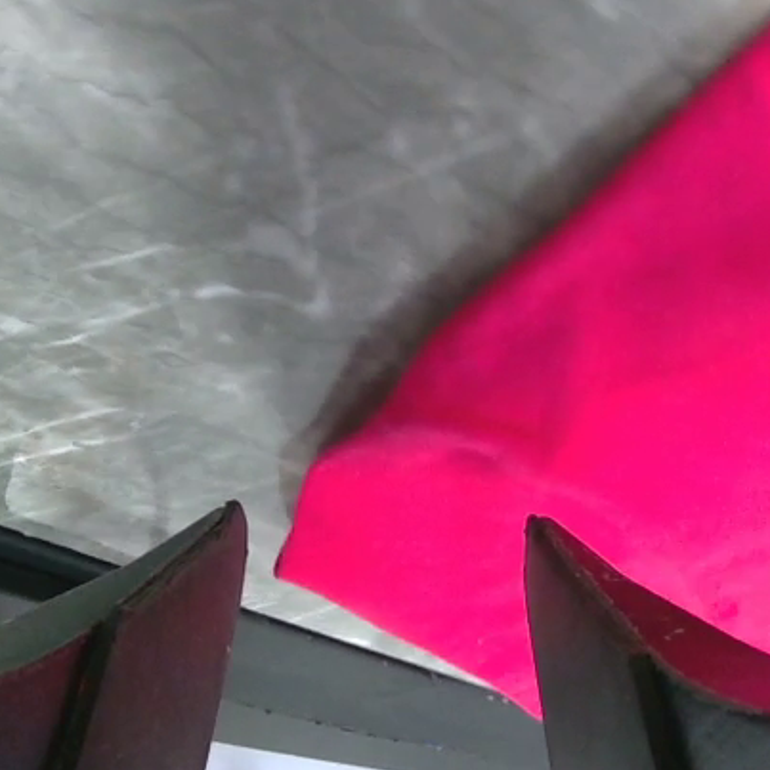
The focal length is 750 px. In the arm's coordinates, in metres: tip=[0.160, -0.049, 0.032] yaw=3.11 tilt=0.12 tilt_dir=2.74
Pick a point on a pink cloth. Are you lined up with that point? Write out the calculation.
Pink cloth: pixel (749, 375)
Going straight down, the gripper lands at: (375, 426)
Error right in the image ≈ 0.082 m
Error up in the image ≈ 0.009 m
Image right, in the arm's axes = (cos(yaw), sin(yaw)) = (cos(3.11), sin(3.11)) = (-1.000, 0.032)
Image up, in the arm's axes = (-sin(yaw), cos(yaw)) = (-0.032, -1.000)
Move = error right * image right + error up * image up = 0.082 * (-1.000, 0.032) + 0.009 * (-0.032, -1.000) = (-0.082, -0.006) m
Target = tip + move = (0.160, -0.049) + (-0.082, -0.006) = (0.078, -0.055) m
Length of the move = sqrt((-0.082)^2 + (-0.006)^2) = 0.082 m
Lined up (within 0.02 m)? 0.082 >= 0.02, so no
